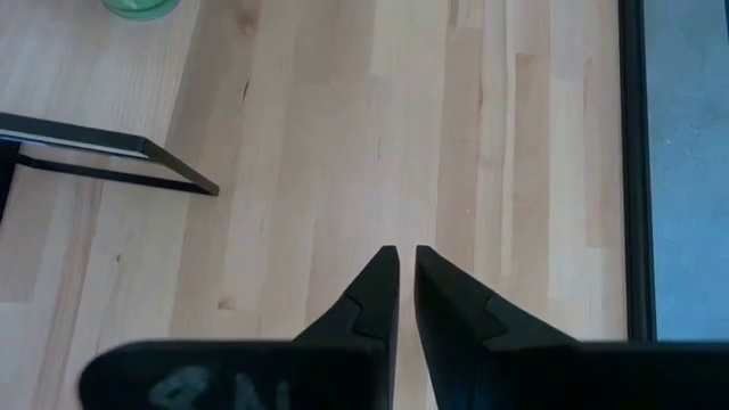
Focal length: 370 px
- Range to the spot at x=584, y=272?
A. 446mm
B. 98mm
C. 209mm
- A.
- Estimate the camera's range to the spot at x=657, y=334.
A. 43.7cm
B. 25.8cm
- A.
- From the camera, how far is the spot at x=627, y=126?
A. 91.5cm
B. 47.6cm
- B.
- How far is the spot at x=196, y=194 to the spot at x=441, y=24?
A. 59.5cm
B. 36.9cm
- B.
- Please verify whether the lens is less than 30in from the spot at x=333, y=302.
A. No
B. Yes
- B.
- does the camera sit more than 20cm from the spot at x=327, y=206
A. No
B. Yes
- B.
